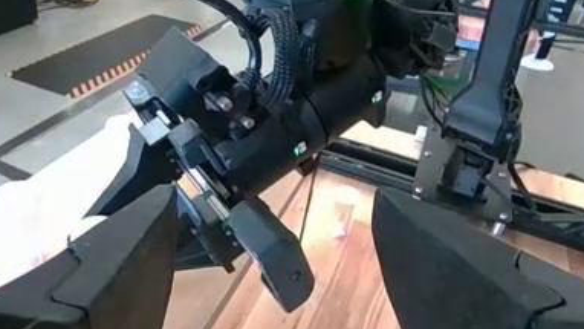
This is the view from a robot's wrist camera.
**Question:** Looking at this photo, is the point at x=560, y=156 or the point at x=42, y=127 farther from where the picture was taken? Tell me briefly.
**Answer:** I think the point at x=560, y=156.

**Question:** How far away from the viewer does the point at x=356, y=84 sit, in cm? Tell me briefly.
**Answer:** Its depth is about 26.1 centimetres.

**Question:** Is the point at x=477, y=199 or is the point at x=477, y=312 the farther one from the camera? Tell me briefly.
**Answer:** That would be the point at x=477, y=199.

